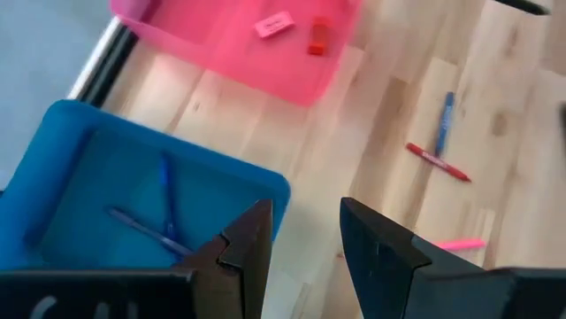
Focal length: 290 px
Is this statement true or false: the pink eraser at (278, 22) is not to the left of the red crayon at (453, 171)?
False
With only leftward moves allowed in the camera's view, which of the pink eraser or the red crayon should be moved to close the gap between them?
The red crayon
